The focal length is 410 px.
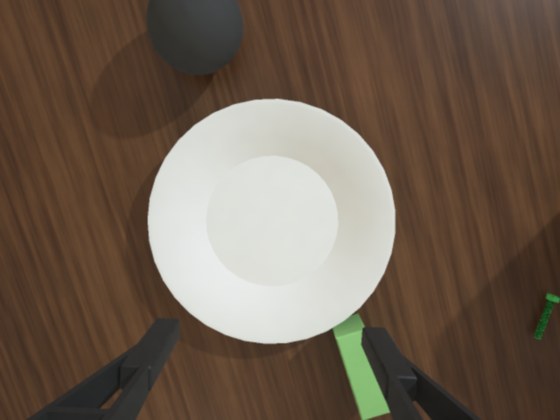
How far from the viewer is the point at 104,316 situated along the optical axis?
29.6 centimetres

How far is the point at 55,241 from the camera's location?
289mm

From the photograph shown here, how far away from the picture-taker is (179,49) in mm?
226

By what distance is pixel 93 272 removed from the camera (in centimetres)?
29.2

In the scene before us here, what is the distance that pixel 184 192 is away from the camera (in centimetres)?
27.2

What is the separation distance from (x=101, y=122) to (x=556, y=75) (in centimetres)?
31.1

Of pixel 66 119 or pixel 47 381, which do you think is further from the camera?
pixel 47 381

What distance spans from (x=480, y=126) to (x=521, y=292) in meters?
0.124

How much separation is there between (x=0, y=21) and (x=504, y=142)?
0.350 m

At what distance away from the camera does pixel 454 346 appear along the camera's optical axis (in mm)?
299

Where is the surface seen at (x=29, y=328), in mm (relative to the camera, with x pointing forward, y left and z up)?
(297, 184, -87)

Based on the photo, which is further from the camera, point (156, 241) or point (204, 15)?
point (156, 241)

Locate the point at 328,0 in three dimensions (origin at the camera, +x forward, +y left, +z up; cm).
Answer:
(26.9, -3.2, 13.9)

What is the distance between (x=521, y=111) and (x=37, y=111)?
33.2 centimetres

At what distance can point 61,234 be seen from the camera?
0.946 ft

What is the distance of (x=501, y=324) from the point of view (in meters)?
0.297

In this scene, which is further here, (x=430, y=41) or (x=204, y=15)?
(x=430, y=41)
